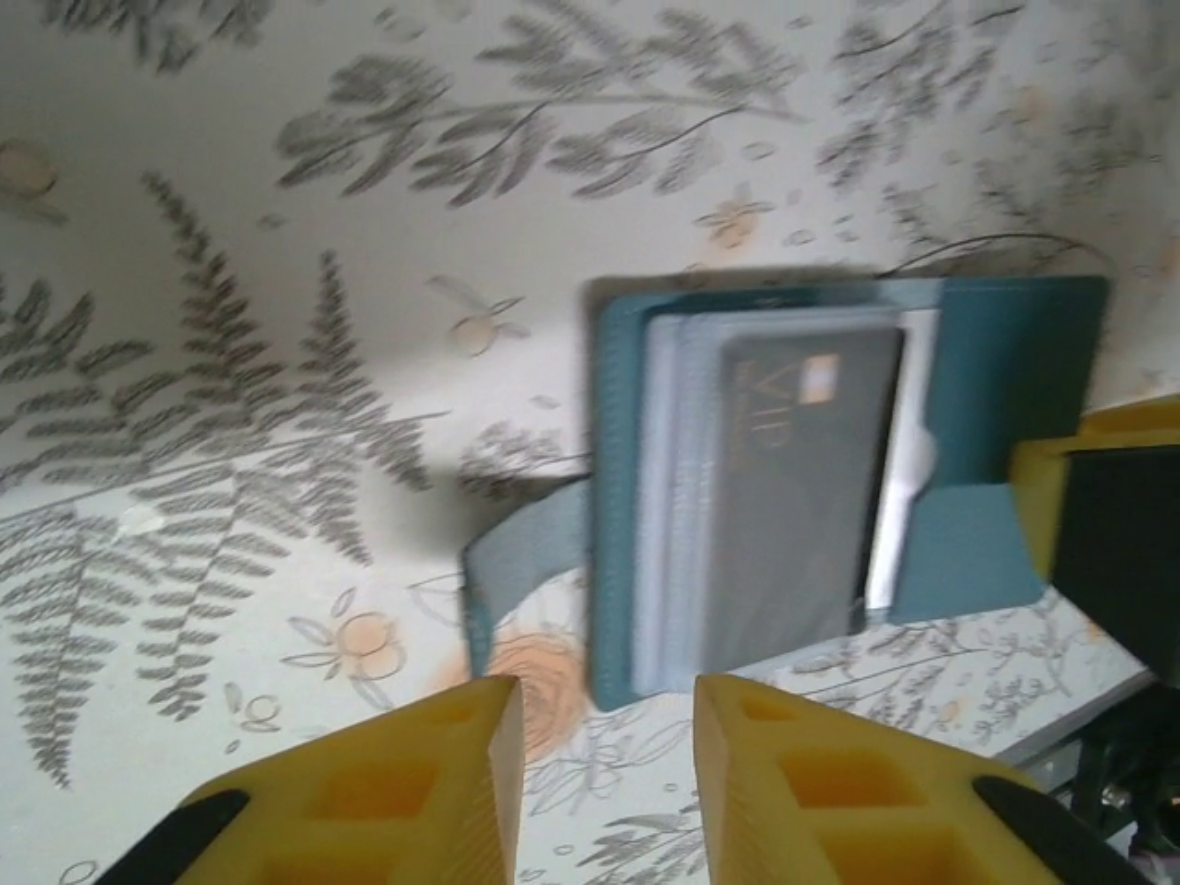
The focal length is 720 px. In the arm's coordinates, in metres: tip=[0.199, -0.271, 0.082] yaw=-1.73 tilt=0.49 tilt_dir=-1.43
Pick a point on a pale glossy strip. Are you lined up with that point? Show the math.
Pale glossy strip: pixel (904, 489)
Going straight down, the gripper lands at: (457, 517)
Offset right in the picture ≈ 0.116 m
Offset up in the picture ≈ -0.011 m (measured parallel to the ground, though from here the point appears above the landing spot)
Picture right, in the arm's axes = (cos(yaw), sin(yaw)) = (cos(-1.73), sin(-1.73)) = (-0.159, -0.987)
Picture up, in the arm's axes = (-sin(yaw), cos(yaw)) = (0.987, -0.159)
Move = offset right · picture right + offset up · picture up = 0.116 · (-0.159, -0.987) + (-0.011) · (0.987, -0.159) = (-0.029, -0.113) m
Goal = tip + move = (0.199, -0.271) + (-0.029, -0.113) = (0.170, -0.384) m
Distance to move = √((-0.029)² + (-0.113)²) = 0.117 m
Lined up (within 0.02 m)? 0.117 ≥ 0.02, so no
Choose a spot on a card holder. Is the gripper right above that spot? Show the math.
Card holder: pixel (965, 554)
Going straight down, the gripper lands at: (457, 517)
Offset right in the picture ≈ 0.141 m
Offset up in the picture ≈ -0.035 m
Picture right, in the arm's axes = (cos(yaw), sin(yaw)) = (cos(-1.73), sin(-1.73)) = (-0.159, -0.987)
Picture up, in the arm's axes = (-sin(yaw), cos(yaw)) = (0.987, -0.159)
Move = offset right · picture right + offset up · picture up = 0.141 · (-0.159, -0.987) + (-0.035) · (0.987, -0.159) = (-0.057, -0.134) m
Goal = tip + move = (0.199, -0.271) + (-0.057, -0.134) = (0.142, -0.405) m
Distance to move = √((-0.057)² + (-0.134)²) = 0.146 m
Lined up (within 0.02 m)? 0.146 ≥ 0.02, so no
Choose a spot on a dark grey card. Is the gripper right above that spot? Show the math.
Dark grey card: pixel (802, 489)
Going straight down, the gripper lands at: (457, 517)
Offset right in the picture ≈ 0.082 m
Offset up in the picture ≈ -0.005 m (measured parallel to the ground, though from here the point appears above the landing spot)
Picture right, in the arm's axes = (cos(yaw), sin(yaw)) = (cos(-1.73), sin(-1.73)) = (-0.159, -0.987)
Picture up, in the arm's axes = (-sin(yaw), cos(yaw)) = (0.987, -0.159)
Move = offset right · picture right + offset up · picture up = 0.082 · (-0.159, -0.987) + (-0.005) · (0.987, -0.159) = (-0.018, -0.080) m
Goal = tip + move = (0.199, -0.271) + (-0.018, -0.080) = (0.181, -0.351) m
Distance to move = √((-0.018)² + (-0.080)²) = 0.082 m
Lined up (within 0.02 m)? 0.082 ≥ 0.02, so no
